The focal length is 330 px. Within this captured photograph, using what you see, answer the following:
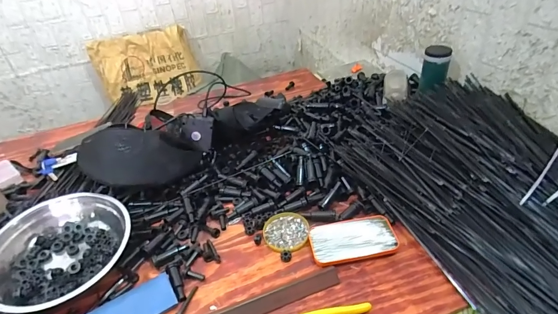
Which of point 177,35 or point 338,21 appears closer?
point 338,21

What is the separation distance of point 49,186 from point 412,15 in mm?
1049

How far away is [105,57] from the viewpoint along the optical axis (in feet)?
5.251

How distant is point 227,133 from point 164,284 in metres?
0.377

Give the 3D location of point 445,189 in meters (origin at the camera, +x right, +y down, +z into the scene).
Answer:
(0.308, 0.060, 0.621)

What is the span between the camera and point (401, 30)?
1.029 m

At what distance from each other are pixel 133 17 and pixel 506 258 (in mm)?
1805

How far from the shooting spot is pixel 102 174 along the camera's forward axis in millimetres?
662

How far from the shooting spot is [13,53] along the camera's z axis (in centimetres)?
159.5

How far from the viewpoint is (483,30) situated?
29.80 inches

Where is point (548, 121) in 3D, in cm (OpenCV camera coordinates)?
(54.1, -7.1, 67.2)

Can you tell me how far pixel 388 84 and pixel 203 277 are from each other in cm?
71.1

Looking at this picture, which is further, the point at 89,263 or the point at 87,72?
the point at 87,72

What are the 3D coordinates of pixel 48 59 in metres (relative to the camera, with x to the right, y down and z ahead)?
(-1.144, -0.484, 1.663)

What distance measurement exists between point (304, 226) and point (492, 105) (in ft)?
1.549

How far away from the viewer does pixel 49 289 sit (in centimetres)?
53.6

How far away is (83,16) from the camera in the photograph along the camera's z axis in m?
1.619

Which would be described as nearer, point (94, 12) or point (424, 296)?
point (424, 296)

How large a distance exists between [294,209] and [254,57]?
4.874ft

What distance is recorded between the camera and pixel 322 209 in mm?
648

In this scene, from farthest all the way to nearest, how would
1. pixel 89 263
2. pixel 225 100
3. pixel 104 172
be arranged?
pixel 225 100, pixel 104 172, pixel 89 263

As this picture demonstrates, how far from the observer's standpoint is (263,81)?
1208mm

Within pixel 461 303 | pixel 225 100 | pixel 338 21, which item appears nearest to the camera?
pixel 461 303
